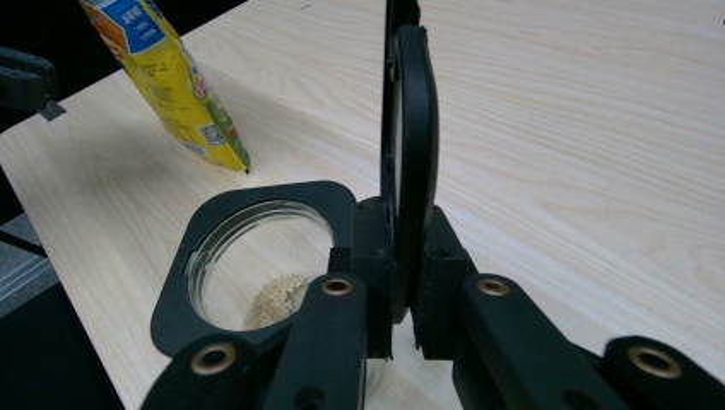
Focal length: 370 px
Estimate the distance that separates point [108, 298] and point [510, 53].
Options: 53.3cm | 37.8cm
Answer:
37.8cm
point [262, 267] further than 50cm from cam
Options: No | Yes
Answer:
No
Is point [380, 270] or point [108, 298] the nearer one?
Options: point [108, 298] | point [380, 270]
Answer:
point [380, 270]
What's the z-distance of point [510, 53] from the camera?
Options: 15.7cm | 34.2cm | 7.2cm
Answer:
34.2cm
how far point [351, 301] from point [368, 236]
Options: 8.9cm | 4.3cm | 1.0cm | 2.1cm
Answer:
2.1cm
Let me know how far beyond point [368, 236] point [327, 26] sits along the viewing direction.
Options: 137.8cm | 18.0cm | 35.5cm | 69.9cm
Answer:
35.5cm
Estimate how far point [327, 26] lies from point [380, 270] in the physical scene.
Options: 6.5cm | 43.0cm | 12.2cm | 22.9cm
Answer:
43.0cm
What depth does the camera see point [351, 301] at?
Options: 6.8cm | 4.2cm
Answer:
6.8cm
